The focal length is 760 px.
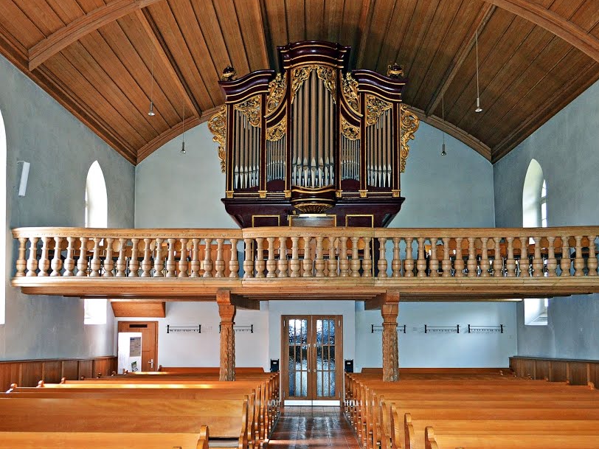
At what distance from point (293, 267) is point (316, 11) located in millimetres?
5458

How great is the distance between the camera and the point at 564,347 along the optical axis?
14.3m

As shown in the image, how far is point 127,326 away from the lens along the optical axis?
18249 mm

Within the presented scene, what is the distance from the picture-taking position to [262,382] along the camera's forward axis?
11.0 meters

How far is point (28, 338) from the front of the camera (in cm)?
1208

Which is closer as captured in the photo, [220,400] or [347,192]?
[220,400]

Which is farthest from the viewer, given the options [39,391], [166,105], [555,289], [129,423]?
[166,105]

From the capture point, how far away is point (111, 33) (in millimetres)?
12614

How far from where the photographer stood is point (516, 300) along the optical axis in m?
16.7

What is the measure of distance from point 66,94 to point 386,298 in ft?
22.0

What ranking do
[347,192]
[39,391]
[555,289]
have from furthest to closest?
1. [347,192]
2. [555,289]
3. [39,391]

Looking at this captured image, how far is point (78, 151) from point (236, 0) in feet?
13.8

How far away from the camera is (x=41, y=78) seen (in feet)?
41.2

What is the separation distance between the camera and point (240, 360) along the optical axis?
19.0 meters

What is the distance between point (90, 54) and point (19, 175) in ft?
8.30

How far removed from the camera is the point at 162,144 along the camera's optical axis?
18940 millimetres

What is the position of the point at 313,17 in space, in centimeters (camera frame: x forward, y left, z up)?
(1455, -27, 395)

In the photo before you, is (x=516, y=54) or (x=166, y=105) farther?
(x=166, y=105)

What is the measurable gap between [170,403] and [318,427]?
22.1 feet

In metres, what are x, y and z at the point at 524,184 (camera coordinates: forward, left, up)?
(16.49, -4.83, 0.86)

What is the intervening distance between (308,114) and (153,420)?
8.15 metres

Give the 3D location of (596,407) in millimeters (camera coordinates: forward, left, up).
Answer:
(7655, -2962, -1826)

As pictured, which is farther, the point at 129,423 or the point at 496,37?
the point at 496,37
